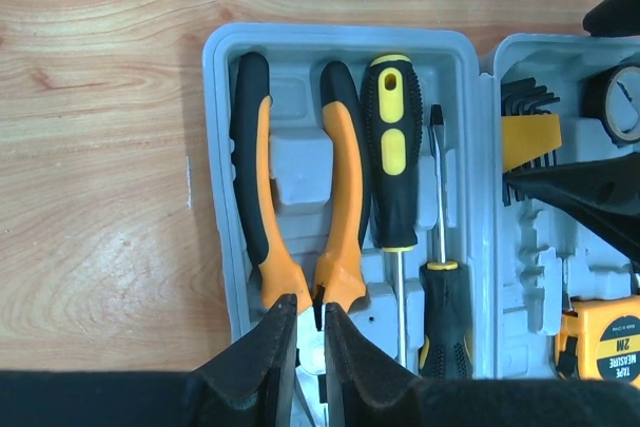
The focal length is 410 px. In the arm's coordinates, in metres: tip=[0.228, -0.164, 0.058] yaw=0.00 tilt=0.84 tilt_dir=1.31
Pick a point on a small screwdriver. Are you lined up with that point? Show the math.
Small screwdriver: pixel (444, 353)
Spot straight below the gripper: (296, 298)
Gap right in the picture: about 0.073 m
Gap up in the picture: about -0.029 m
Picture right, in the arm's axes = (cos(yaw), sin(yaw)) = (cos(0.00), sin(0.00)) = (1.000, 0.000)
Picture up, in the arm's axes = (-sin(yaw), cos(yaw)) = (0.000, 1.000)
Move = gap right * picture right + gap up * picture up = 0.073 * (1.000, 0.000) + (-0.029) * (0.000, 1.000) = (0.073, -0.029) m
New position = tip + move = (0.228, -0.164) + (0.073, -0.029) = (0.301, -0.193) m
Distance to move = sqrt(0.073^2 + (-0.029)^2) = 0.079 m
Lined up (within 0.02 m)? 0.079 >= 0.02, so no
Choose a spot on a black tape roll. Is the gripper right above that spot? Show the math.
Black tape roll: pixel (598, 105)
Spot straight below the gripper: (296, 298)
Gap right in the picture: about 0.162 m
Gap up in the picture: about 0.095 m
Picture right, in the arm's axes = (cos(yaw), sin(yaw)) = (cos(0.00), sin(0.00)) = (1.000, 0.000)
Picture up, in the arm's axes = (-sin(yaw), cos(yaw)) = (0.000, 1.000)
Move = gap right * picture right + gap up * picture up = 0.162 * (1.000, 0.000) + 0.095 * (0.000, 1.000) = (0.162, 0.095) m
New position = tip + move = (0.228, -0.164) + (0.162, 0.095) = (0.390, -0.069) m
Distance to move = sqrt(0.162^2 + 0.095^2) = 0.188 m
Lined up (within 0.02 m)? 0.188 >= 0.02, so no
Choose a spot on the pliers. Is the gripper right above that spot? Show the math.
Pliers: pixel (338, 279)
Spot straight below the gripper: (296, 298)
Gap right in the picture: about 0.019 m
Gap up in the picture: about 0.007 m
Picture right, in the arm's axes = (cos(yaw), sin(yaw)) = (cos(0.00), sin(0.00)) = (1.000, 0.000)
Picture up, in the arm's axes = (-sin(yaw), cos(yaw)) = (0.000, 1.000)
Move = gap right * picture right + gap up * picture up = 0.019 * (1.000, 0.000) + 0.007 * (0.000, 1.000) = (0.019, 0.007) m
New position = tip + move = (0.228, -0.164) + (0.019, 0.007) = (0.247, -0.157) m
Distance to move = sqrt(0.019^2 + 0.007^2) = 0.02025 m
Lined up (within 0.02 m)? 0.02025 >= 0.02, so no
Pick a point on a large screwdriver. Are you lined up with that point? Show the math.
Large screwdriver: pixel (390, 94)
Spot straight below the gripper: (296, 298)
Gap right in the picture: about 0.038 m
Gap up in the picture: about 0.084 m
Picture right, in the arm's axes = (cos(yaw), sin(yaw)) = (cos(0.00), sin(0.00)) = (1.000, 0.000)
Picture up, in the arm's axes = (-sin(yaw), cos(yaw)) = (0.000, 1.000)
Move = gap right * picture right + gap up * picture up = 0.038 * (1.000, 0.000) + 0.084 * (0.000, 1.000) = (0.038, 0.084) m
New position = tip + move = (0.228, -0.164) + (0.038, 0.084) = (0.266, -0.080) m
Distance to move = sqrt(0.038^2 + 0.084^2) = 0.092 m
Lined up (within 0.02 m)? 0.092 >= 0.02, so no
